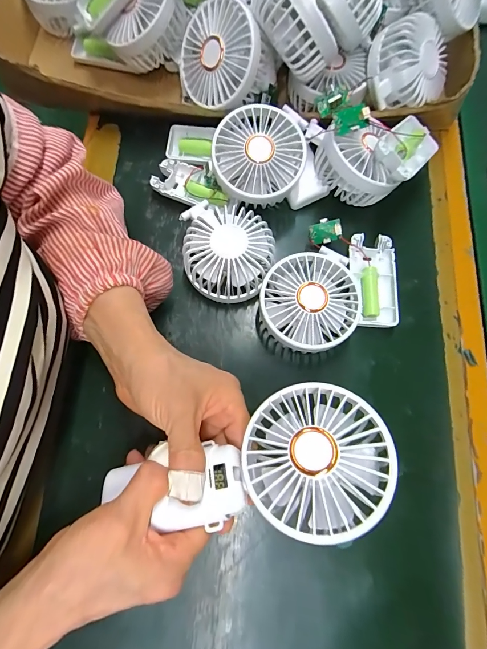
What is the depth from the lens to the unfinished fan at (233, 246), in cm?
30.7
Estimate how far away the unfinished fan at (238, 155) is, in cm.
32.3
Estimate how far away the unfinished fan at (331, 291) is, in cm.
30.0
